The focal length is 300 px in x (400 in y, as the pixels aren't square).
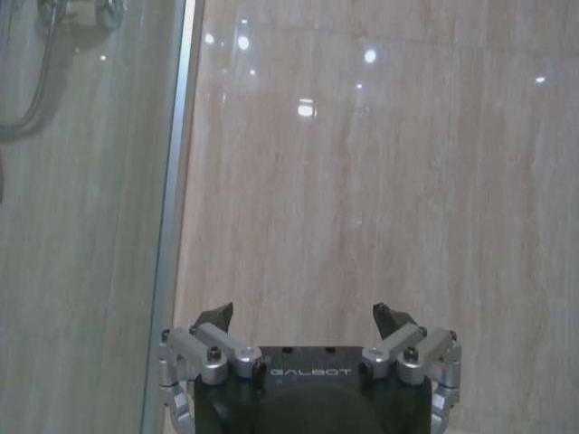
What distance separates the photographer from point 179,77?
627 mm

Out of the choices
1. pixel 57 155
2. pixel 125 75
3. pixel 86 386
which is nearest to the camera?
pixel 86 386

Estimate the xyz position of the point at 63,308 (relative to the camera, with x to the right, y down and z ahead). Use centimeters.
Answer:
(-39.2, 11.3, 50.7)

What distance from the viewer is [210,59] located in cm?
69.1

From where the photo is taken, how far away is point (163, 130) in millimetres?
615

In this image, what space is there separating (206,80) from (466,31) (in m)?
0.596

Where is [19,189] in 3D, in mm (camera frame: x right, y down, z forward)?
(-585, -53, 634)

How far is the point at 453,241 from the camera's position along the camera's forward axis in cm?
59.7

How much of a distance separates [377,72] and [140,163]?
1.722ft

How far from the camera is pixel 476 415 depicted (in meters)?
0.554

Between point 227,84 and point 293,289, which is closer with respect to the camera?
point 293,289

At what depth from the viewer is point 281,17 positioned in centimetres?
68.1

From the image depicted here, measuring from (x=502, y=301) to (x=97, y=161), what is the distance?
807mm

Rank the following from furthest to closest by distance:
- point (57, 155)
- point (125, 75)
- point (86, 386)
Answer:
point (57, 155) > point (125, 75) > point (86, 386)

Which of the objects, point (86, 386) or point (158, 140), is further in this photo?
point (158, 140)

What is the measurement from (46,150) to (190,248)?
1.154 feet

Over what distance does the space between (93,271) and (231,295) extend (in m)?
0.250

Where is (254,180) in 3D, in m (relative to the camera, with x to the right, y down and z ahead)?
(-0.078, -0.069, 0.647)

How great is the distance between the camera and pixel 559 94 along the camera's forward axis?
618 mm

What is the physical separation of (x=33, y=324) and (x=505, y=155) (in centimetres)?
96.5

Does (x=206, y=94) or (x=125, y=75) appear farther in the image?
(x=206, y=94)

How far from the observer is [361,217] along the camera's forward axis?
2.028 ft

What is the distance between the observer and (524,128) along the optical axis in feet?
2.017
